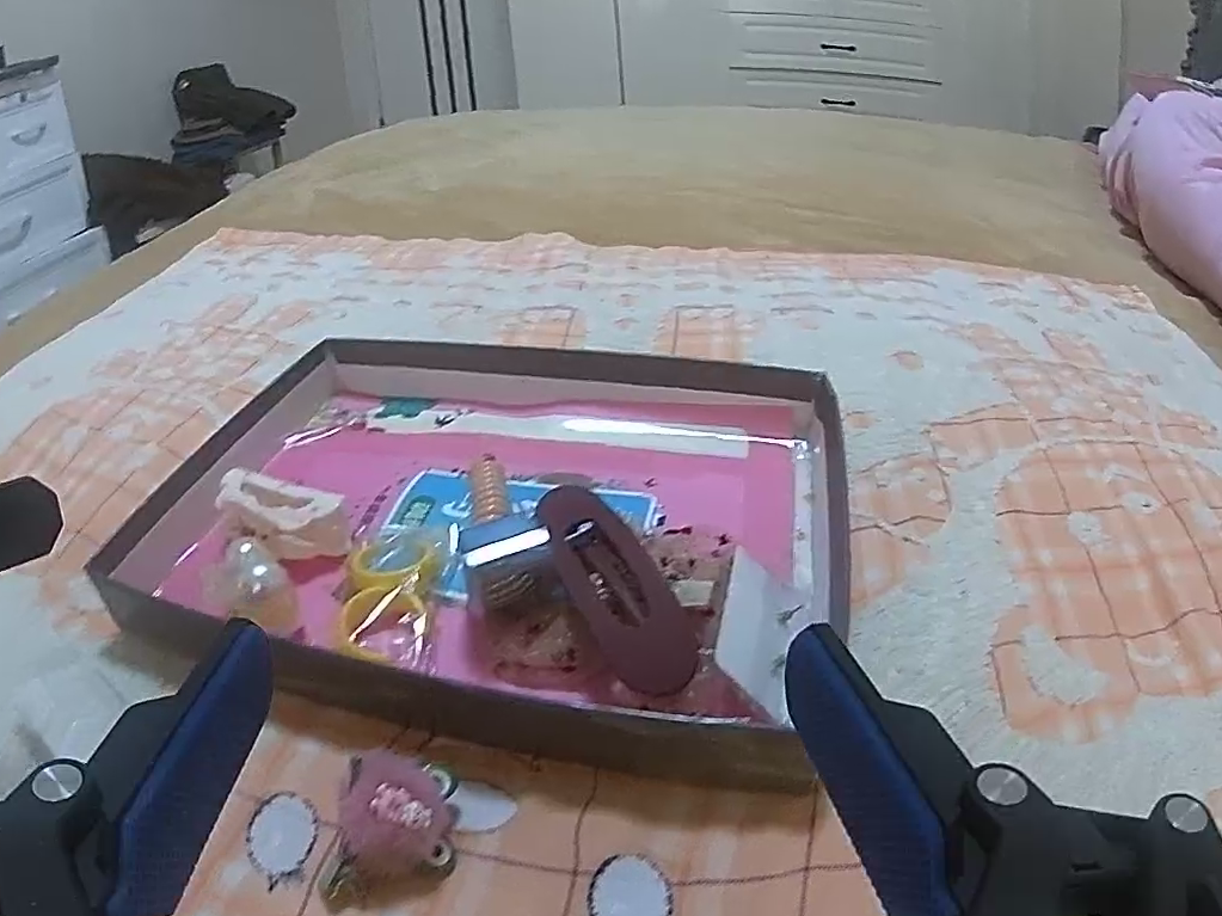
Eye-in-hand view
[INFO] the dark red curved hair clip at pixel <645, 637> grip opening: 3.2 cm
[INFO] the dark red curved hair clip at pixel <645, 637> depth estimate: 24.2 cm
